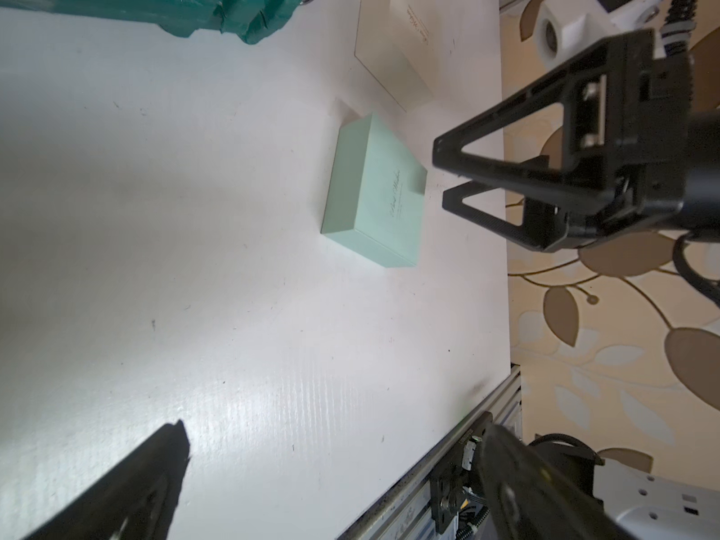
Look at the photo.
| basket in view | no |
